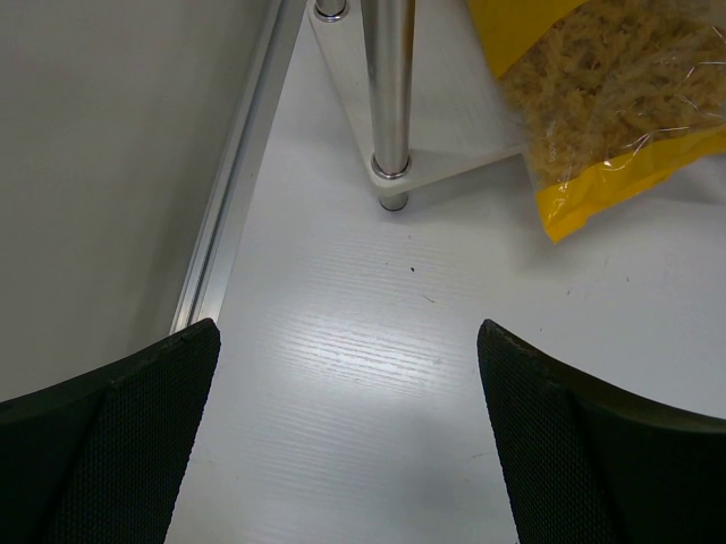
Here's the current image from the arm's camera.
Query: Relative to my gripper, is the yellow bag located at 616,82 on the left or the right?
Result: Right
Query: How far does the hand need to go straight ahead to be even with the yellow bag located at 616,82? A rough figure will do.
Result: 21 centimetres
